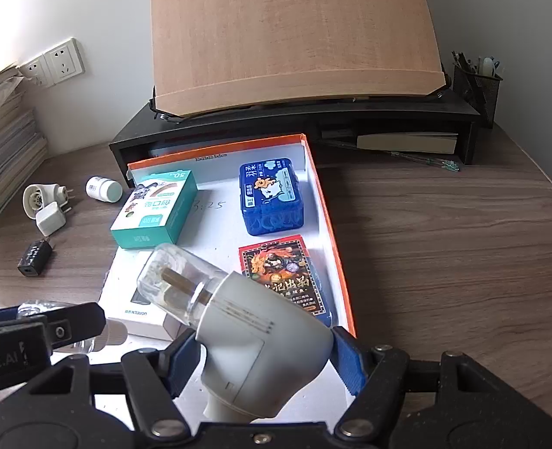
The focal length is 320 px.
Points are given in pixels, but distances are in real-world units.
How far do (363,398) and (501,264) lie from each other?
278mm

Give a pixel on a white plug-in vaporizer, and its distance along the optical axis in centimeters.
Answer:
(260, 335), 11.3 centimeters

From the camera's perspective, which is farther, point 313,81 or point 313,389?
point 313,81

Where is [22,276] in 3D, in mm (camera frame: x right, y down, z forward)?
(-338, 60, 329)

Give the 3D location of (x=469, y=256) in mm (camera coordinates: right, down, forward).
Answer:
(186, 26, 270)

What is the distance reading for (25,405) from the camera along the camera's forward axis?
46 millimetres

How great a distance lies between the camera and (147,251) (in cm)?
32.6

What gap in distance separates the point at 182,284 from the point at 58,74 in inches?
25.86

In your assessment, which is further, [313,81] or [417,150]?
[417,150]

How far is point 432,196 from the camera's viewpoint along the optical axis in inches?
13.42

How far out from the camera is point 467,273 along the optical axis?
0.257m

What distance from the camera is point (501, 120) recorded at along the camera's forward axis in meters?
0.530

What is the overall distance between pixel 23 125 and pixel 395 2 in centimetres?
74.5

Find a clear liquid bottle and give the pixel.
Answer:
[84, 345]

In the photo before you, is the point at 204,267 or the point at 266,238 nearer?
the point at 204,267

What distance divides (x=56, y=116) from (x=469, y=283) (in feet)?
2.613

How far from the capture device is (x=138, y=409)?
57 mm

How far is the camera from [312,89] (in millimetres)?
369

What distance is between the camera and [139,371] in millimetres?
75
